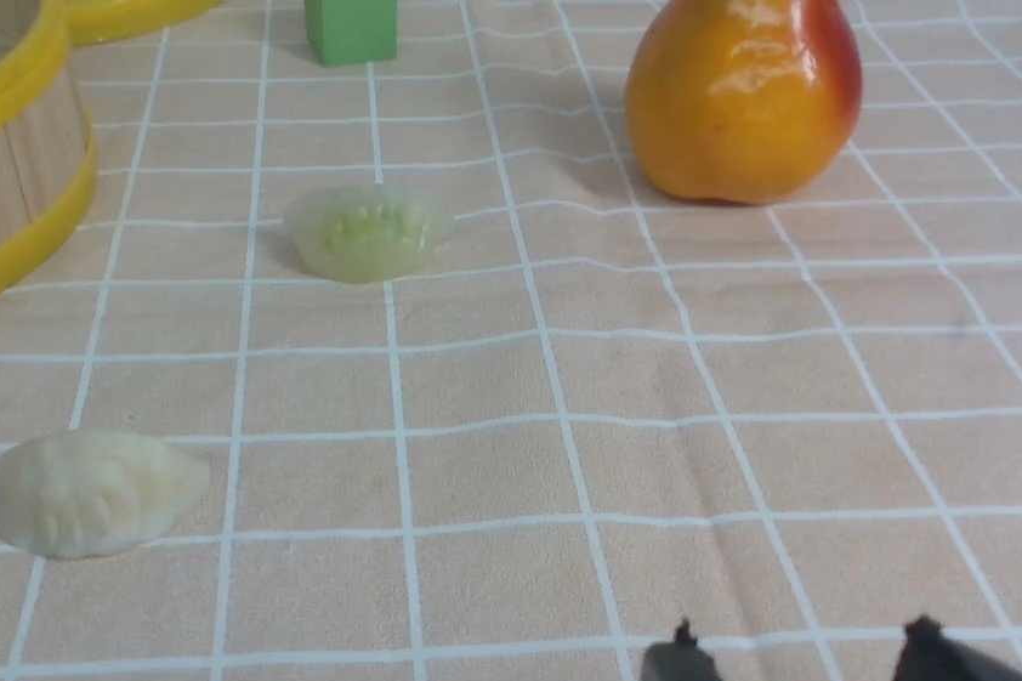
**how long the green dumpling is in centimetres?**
5.8 cm

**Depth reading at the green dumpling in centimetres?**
37.5 cm

